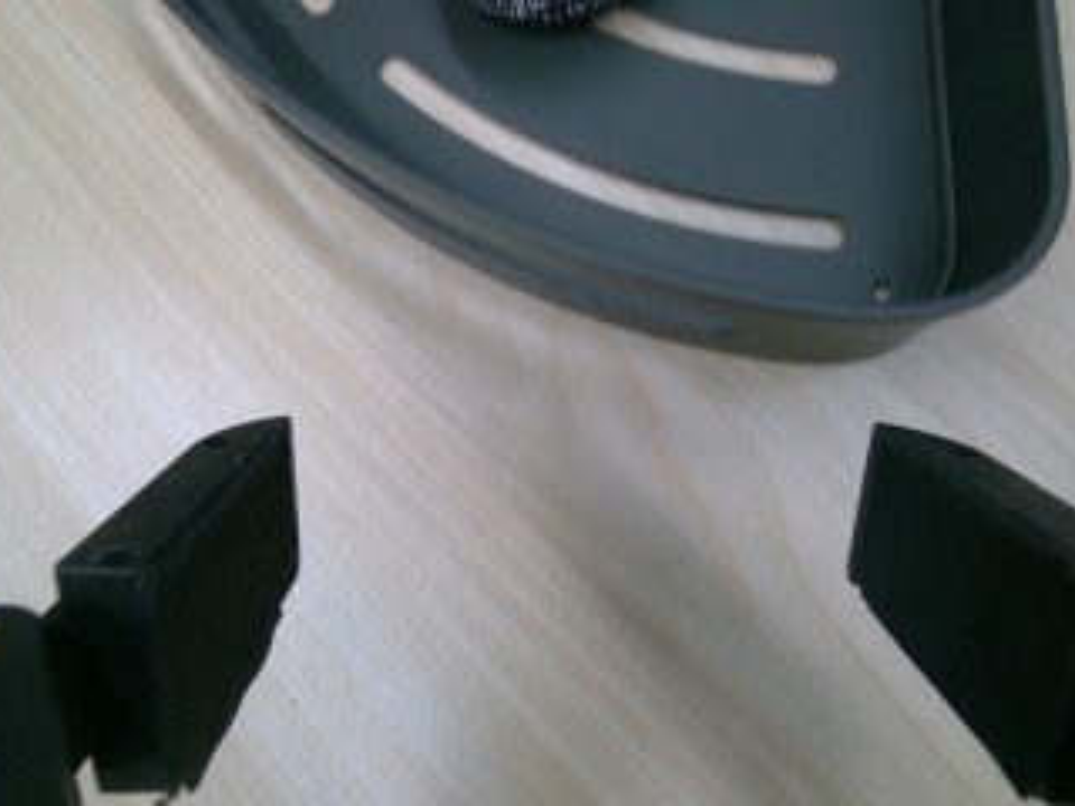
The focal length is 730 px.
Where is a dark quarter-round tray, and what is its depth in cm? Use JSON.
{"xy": [871, 166], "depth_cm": 16.4}
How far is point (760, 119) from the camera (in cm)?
16.8
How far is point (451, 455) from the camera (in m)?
0.17
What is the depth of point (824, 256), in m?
0.16
